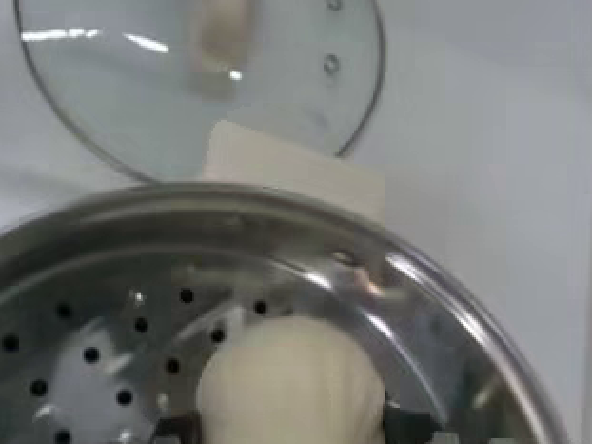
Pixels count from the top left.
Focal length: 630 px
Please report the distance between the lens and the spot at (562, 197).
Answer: 22.2 inches.
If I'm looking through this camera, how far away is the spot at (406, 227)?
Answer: 19.8 inches.
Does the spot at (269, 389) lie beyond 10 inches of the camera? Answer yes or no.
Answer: No.
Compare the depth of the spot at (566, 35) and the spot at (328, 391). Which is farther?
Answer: The spot at (566, 35).
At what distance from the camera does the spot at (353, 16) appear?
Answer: 21.2 inches.
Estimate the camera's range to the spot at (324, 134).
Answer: 19.7 inches.
